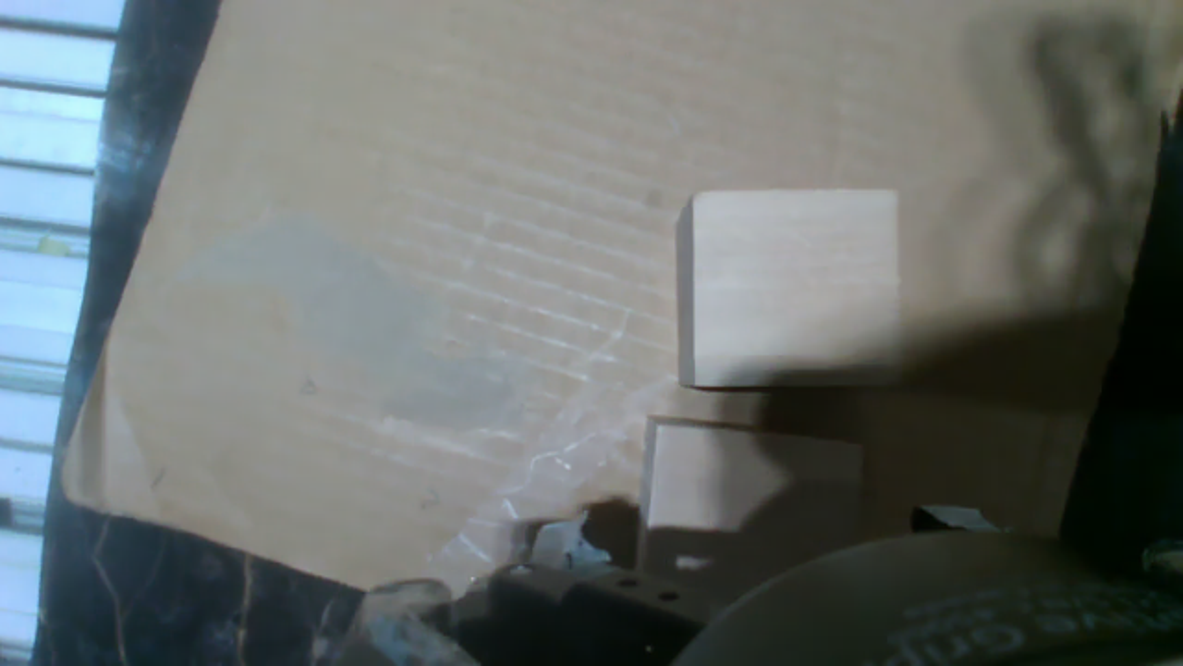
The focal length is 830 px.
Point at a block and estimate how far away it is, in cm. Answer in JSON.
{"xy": [786, 250], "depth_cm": 20.7}
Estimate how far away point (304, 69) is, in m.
0.264
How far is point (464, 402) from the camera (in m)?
0.256
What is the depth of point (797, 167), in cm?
25.7
